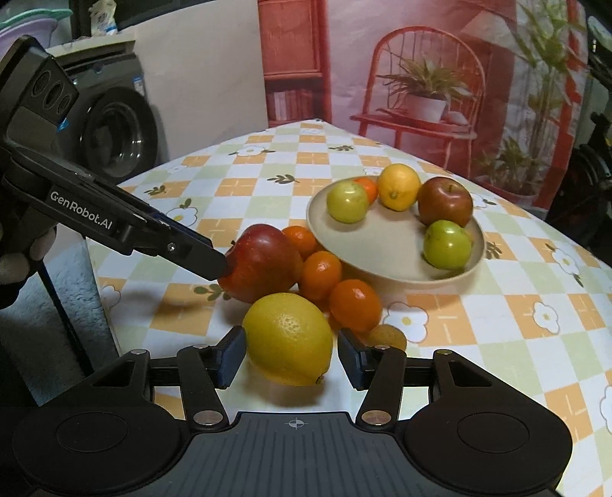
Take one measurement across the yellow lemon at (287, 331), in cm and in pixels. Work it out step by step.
Physical span: about 4.9 cm
Endpoints: (287, 293), (287, 384)
Span in pixels = 384 - 293 = 91 px
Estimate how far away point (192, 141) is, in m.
1.24
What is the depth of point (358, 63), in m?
0.69
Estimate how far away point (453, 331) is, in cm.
20.5
